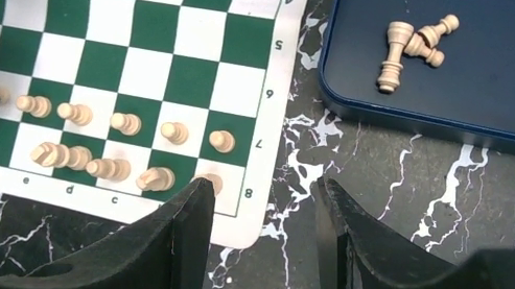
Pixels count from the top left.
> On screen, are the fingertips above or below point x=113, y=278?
The fingertips appear above point x=113, y=278 in the shot.
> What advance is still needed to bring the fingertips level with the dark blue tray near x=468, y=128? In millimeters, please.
Around 93 mm to go.
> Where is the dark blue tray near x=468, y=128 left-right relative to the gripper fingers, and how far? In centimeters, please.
11.9 cm to the right.
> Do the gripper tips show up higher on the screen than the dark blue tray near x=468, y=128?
No.
